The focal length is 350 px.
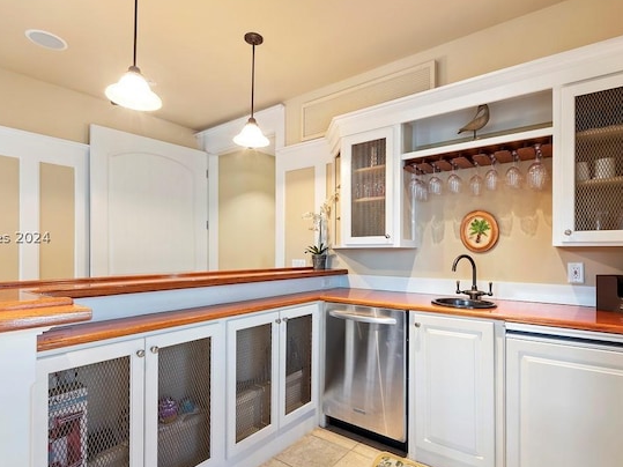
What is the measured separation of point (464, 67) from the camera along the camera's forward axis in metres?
2.58

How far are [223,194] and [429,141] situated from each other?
2713 millimetres

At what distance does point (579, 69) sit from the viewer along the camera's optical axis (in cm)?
185

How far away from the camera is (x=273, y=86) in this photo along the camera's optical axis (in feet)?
11.0

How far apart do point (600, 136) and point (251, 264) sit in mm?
3666

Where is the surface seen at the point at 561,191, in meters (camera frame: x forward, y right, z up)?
(1.89, 1.35, 0.23)

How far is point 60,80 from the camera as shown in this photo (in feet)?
10.8

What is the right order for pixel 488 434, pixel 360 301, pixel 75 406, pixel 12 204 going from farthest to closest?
pixel 12 204 → pixel 360 301 → pixel 488 434 → pixel 75 406

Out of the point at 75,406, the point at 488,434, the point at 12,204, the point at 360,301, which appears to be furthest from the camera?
the point at 12,204

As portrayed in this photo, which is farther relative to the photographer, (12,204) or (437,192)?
(12,204)

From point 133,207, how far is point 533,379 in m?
3.66

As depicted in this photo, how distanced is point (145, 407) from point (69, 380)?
12.7 inches

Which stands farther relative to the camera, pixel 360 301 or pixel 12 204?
pixel 12 204

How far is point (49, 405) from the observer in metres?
1.32

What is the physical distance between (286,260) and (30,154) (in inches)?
95.1

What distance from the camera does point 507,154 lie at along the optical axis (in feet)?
7.24

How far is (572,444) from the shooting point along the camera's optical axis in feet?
5.23

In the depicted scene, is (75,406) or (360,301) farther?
(360,301)

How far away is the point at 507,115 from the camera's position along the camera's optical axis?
2335 millimetres

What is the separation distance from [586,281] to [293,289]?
1.87 m

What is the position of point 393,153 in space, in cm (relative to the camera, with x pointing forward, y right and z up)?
(253, 59, 58)

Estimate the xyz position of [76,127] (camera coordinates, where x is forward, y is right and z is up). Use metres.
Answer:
(3.48, -2.26, 1.02)

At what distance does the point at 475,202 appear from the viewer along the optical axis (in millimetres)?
2490
